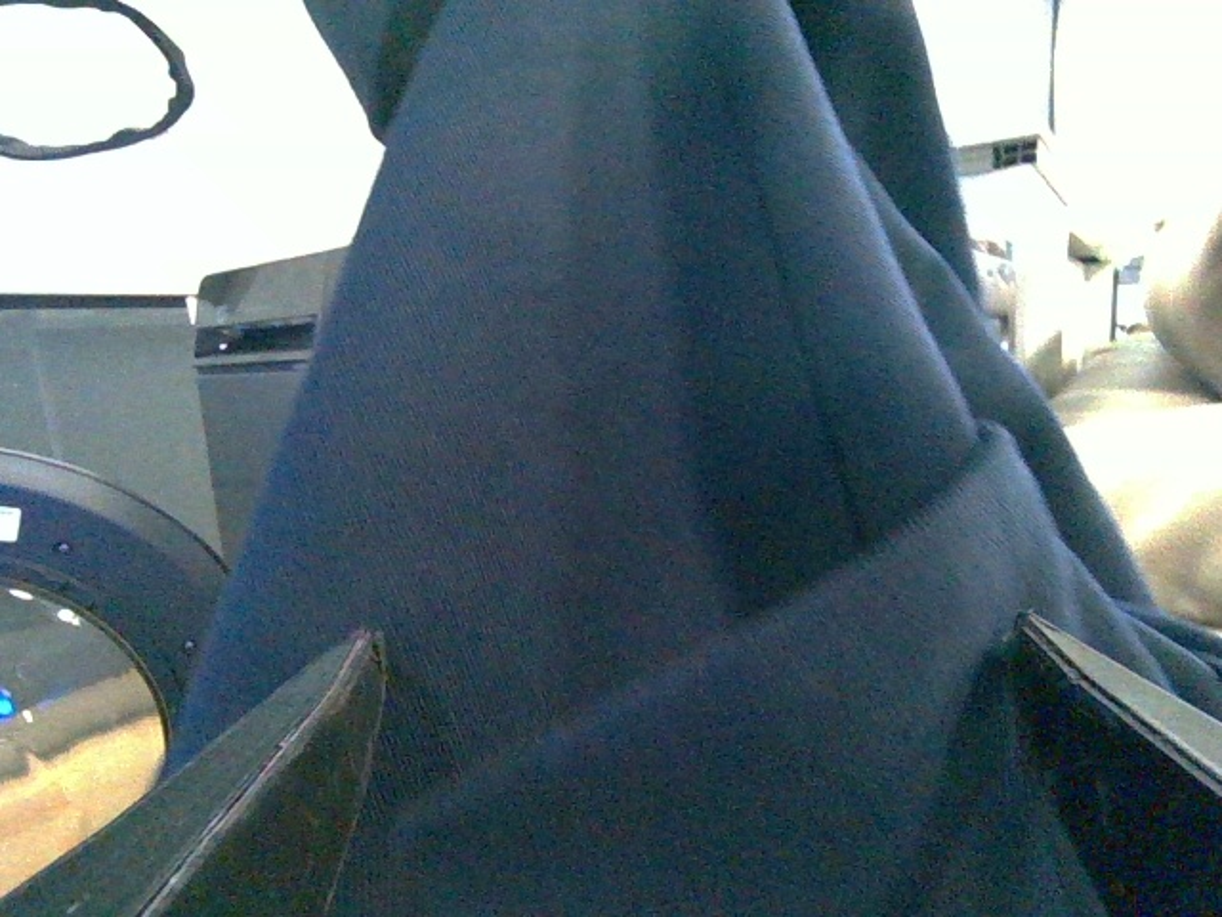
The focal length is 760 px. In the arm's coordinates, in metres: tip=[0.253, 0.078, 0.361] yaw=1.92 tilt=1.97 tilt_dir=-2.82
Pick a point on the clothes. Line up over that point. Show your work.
Clothes: at (650, 421)
Spot straight below the gripper: (671, 660)
Gap right in the image ≈ 0.000 m
Gap up in the image ≈ 0.019 m
Image right, in the arm's axes = (cos(yaw), sin(yaw)) = (cos(1.92), sin(1.92)) = (-0.342, 0.940)
Image up, in the arm's axes = (-sin(yaw), cos(yaw)) = (-0.940, -0.342)
Move = gap right * image right + gap up * image up = 0.000 * (-0.342, 0.940) + 0.019 * (-0.940, -0.342) = (-0.018, -0.006) m
Goal = tip + move = (0.253, 0.078) + (-0.018, -0.006) = (0.235, 0.072) m
Length of the move = sqrt((-0.018)^2 + (-0.006)^2) = 0.019 m
Lined up to begin with (within 0.02 m)? 0.019 < 0.02, so yes
